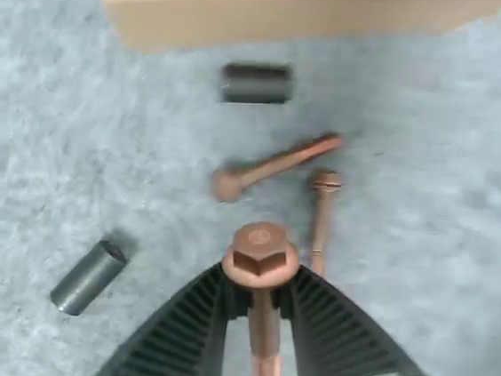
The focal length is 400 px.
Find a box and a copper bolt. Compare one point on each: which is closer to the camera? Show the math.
Box: at (155, 18), depth: about 15.7 cm
Copper bolt: at (229, 184), depth: about 20.1 cm
Compare the depths: 15.7 < 20.1
Answer: box
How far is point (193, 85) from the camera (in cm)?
20.7
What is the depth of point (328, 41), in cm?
22.2
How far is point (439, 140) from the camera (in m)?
0.25
